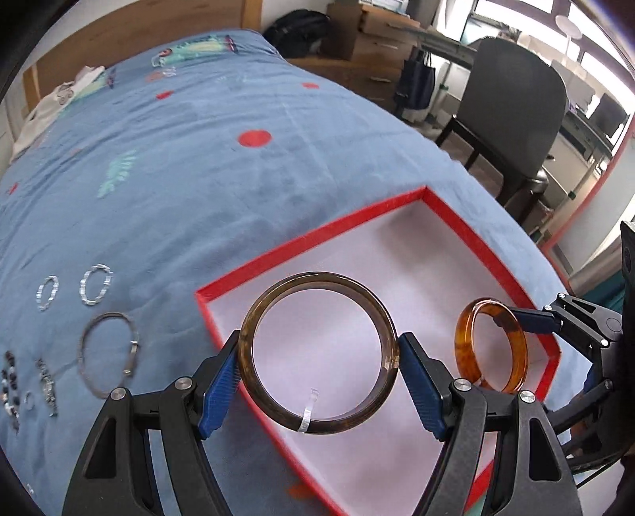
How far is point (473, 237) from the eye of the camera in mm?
179

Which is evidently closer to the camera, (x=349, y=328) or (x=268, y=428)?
(x=268, y=428)

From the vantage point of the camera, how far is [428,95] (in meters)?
1.161

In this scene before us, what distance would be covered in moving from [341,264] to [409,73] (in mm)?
1502

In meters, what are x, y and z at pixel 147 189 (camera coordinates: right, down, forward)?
(-0.197, -0.091, 0.211)

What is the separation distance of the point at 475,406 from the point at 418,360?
33mm

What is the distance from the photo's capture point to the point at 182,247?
0.179 m

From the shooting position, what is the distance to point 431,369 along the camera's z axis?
80mm

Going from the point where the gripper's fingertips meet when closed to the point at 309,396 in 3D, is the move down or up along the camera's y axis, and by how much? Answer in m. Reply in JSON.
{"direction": "down", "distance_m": 0.044}

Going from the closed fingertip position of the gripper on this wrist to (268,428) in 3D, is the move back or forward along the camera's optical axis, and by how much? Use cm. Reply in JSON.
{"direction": "back", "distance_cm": 3.1}

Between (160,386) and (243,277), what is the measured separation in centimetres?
9.5

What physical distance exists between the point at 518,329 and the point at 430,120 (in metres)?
1.810

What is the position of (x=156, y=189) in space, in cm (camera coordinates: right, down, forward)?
(-18.2, -8.9, 21.2)

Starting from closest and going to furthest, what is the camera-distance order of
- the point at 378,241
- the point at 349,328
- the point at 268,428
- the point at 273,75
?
the point at 268,428, the point at 349,328, the point at 378,241, the point at 273,75

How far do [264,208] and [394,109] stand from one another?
5.853 feet

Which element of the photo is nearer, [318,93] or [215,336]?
[215,336]

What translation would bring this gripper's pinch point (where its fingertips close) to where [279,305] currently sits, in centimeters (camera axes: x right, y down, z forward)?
(-2.9, -1.1, 3.5)

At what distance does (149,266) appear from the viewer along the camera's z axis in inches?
6.52

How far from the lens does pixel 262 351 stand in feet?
0.487

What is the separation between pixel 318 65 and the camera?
3.322ft

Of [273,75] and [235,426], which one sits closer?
[235,426]

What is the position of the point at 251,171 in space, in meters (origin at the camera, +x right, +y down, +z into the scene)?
(-0.076, -0.106, 0.239)

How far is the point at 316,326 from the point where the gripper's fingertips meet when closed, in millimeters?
33

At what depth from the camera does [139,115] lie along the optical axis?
314 mm

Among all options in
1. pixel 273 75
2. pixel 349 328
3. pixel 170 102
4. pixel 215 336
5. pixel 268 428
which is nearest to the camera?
pixel 268 428

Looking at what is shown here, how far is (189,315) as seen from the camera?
150 millimetres

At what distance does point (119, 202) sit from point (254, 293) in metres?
0.208
